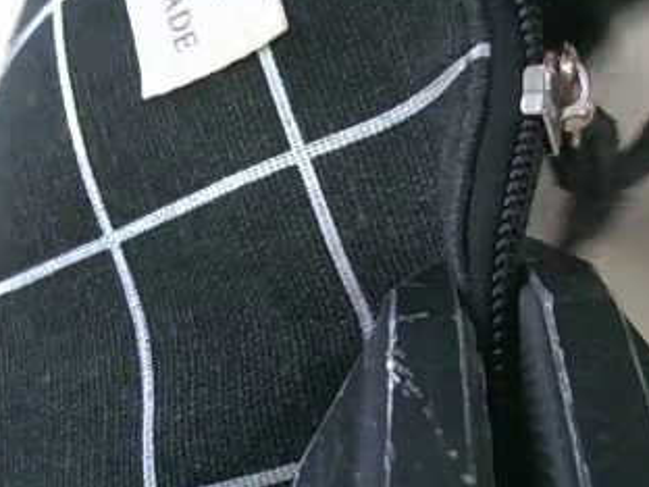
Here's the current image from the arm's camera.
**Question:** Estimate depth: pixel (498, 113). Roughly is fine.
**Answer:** 90 millimetres

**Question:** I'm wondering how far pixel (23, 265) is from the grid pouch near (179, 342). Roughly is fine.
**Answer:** 37 millimetres

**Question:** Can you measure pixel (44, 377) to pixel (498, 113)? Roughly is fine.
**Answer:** 80 millimetres

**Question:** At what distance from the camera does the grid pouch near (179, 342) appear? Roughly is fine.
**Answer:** 116 millimetres

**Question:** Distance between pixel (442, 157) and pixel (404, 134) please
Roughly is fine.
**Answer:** 7 millimetres

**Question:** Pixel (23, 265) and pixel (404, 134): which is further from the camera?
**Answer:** Pixel (23, 265)

